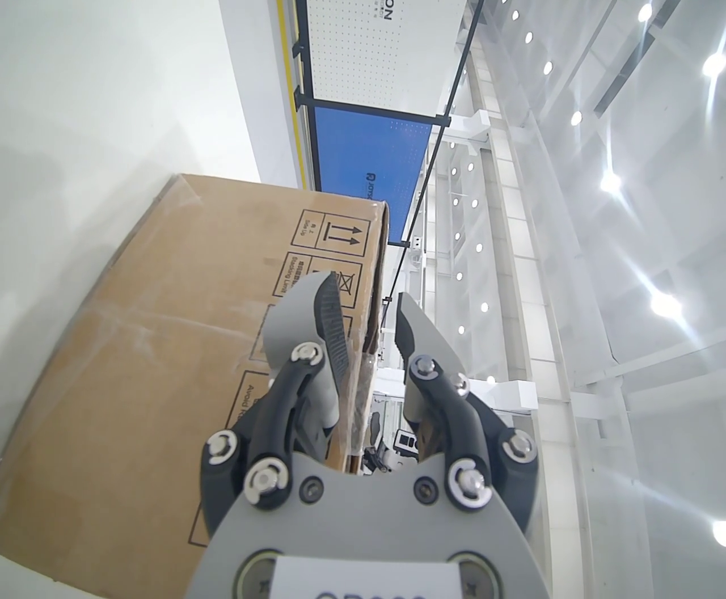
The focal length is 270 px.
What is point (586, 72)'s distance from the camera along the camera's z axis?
23.453 ft

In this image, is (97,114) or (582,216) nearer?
(97,114)

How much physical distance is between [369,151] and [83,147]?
8.134ft

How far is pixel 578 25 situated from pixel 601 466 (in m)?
12.38

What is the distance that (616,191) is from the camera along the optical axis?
6805 mm

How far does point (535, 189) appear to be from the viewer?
933.3 centimetres

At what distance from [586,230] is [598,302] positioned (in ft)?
7.14

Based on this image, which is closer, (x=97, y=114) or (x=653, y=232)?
(x=97, y=114)

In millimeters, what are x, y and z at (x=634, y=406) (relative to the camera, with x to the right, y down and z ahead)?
(6203, 2524, 5906)

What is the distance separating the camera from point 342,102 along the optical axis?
6.474ft

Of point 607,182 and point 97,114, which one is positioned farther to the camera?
point 607,182

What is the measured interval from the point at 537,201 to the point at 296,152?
31.971 ft

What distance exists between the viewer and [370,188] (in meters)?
2.63

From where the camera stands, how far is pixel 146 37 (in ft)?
0.48

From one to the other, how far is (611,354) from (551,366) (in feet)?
4.77

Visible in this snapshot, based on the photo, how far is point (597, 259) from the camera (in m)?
7.41

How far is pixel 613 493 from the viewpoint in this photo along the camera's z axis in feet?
18.96

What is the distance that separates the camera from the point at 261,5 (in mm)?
1240

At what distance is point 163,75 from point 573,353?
970.6 cm

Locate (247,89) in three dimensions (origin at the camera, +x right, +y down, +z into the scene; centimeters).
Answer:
(-62.0, -105.5, 130.1)

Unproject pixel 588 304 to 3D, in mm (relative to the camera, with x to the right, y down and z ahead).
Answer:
(6262, 149, 7569)

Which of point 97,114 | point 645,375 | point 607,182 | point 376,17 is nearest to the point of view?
point 97,114

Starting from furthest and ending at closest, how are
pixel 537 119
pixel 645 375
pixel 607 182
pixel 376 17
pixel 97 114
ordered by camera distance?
pixel 537 119, pixel 607 182, pixel 645 375, pixel 376 17, pixel 97 114
